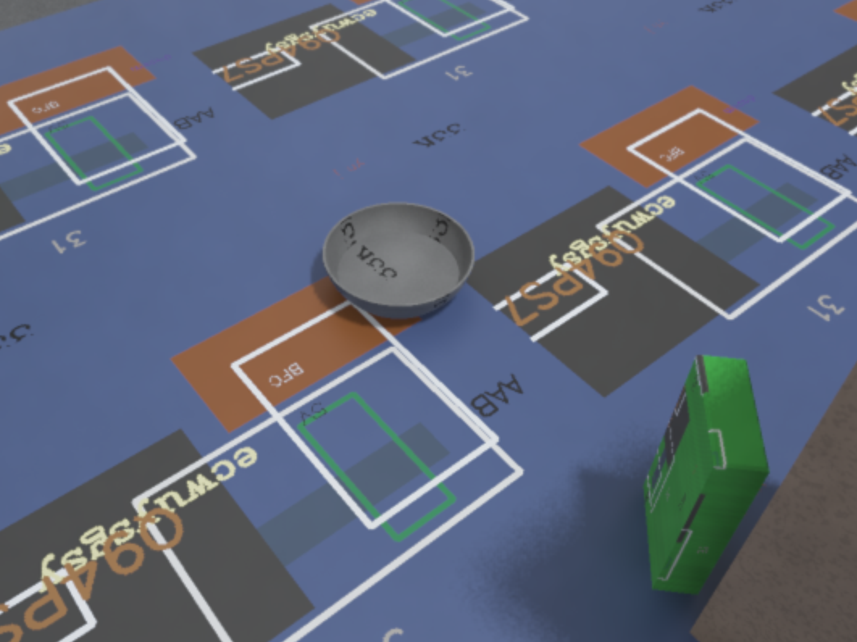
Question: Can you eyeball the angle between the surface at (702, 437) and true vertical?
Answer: 2 deg

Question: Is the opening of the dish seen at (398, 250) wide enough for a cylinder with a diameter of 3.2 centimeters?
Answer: yes

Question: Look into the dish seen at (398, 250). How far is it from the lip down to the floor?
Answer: 1.1 centimeters

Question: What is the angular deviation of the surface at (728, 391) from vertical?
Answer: 90 deg

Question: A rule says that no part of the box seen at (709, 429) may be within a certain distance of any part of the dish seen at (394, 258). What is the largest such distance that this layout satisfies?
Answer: 9.4 centimeters

